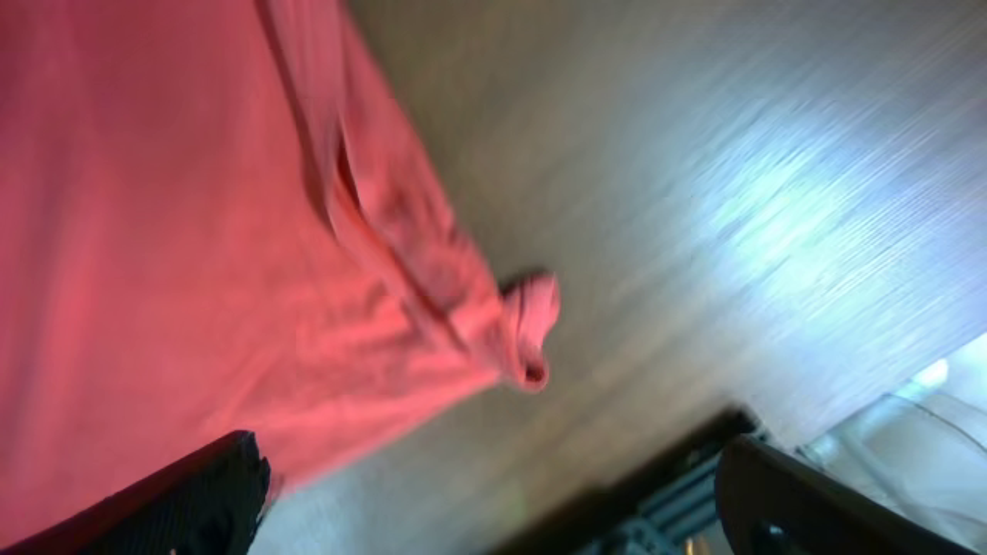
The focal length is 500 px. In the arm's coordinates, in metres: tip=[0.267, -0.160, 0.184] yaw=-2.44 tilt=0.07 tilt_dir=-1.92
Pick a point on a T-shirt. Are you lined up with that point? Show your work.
T-shirt: at (249, 285)
Where the gripper would land: (469, 205)
Error right in the image: about -0.125 m
Error up in the image: about -0.045 m
Image right, in the arm's axes = (cos(yaw), sin(yaw)) = (cos(-2.44), sin(-2.44)) = (-0.764, -0.645)
Image up, in the arm's axes = (-sin(yaw), cos(yaw)) = (0.645, -0.764)
Move = error right * image right + error up * image up = -0.125 * (-0.764, -0.645) + (-0.045) * (0.645, -0.764) = (0.066, 0.115) m
New position = tip + move = (0.267, -0.160) + (0.066, 0.115) = (0.333, -0.045) m
Length of the move = sqrt(0.066^2 + 0.115^2) = 0.133 m
Lined up (within 0.02 m)? 0.133 >= 0.02, so no
